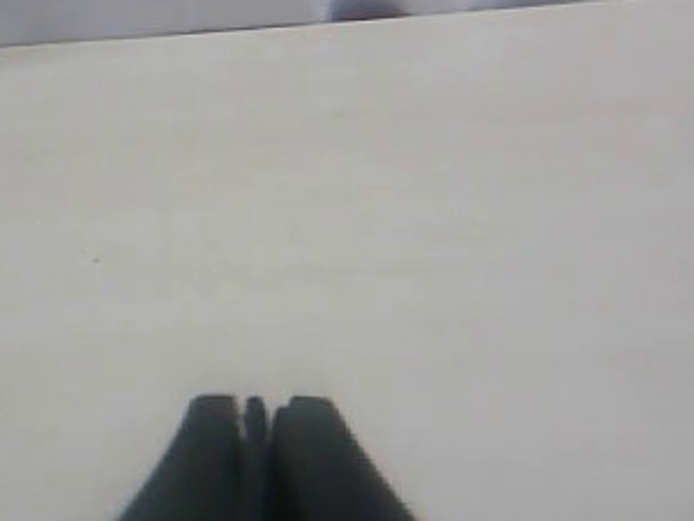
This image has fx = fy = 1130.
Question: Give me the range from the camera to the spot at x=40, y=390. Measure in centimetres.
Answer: Roughly 42.4 centimetres from the viewpoint.

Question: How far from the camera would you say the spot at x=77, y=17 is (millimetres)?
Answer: Roughly 677 millimetres.

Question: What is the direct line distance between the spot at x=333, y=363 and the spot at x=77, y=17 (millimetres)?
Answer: About 346 millimetres.

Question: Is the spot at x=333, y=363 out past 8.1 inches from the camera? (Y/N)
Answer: Y.

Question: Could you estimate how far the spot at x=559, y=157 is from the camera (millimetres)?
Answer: The spot at x=559, y=157 sits about 553 millimetres away.

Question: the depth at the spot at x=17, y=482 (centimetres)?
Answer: Roughly 38.5 centimetres from the viewpoint.

